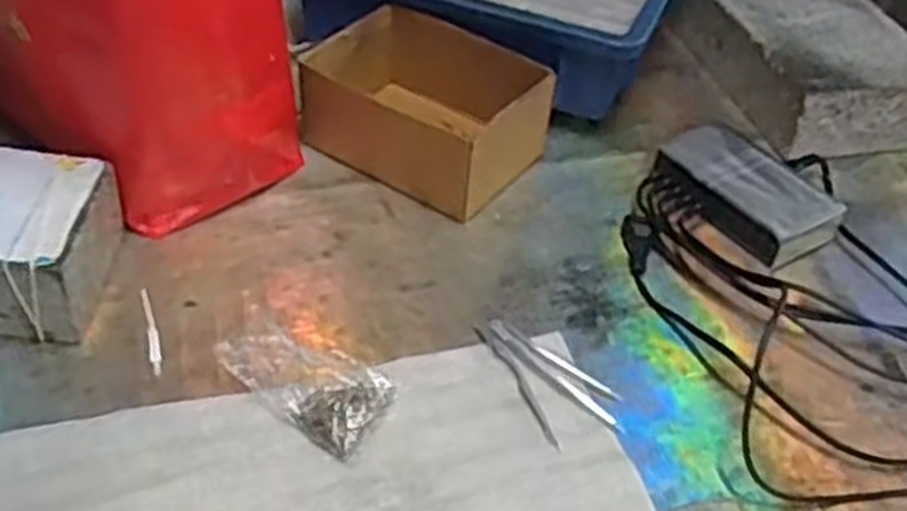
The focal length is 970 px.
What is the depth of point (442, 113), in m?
0.676
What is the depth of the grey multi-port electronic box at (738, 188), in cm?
71.3
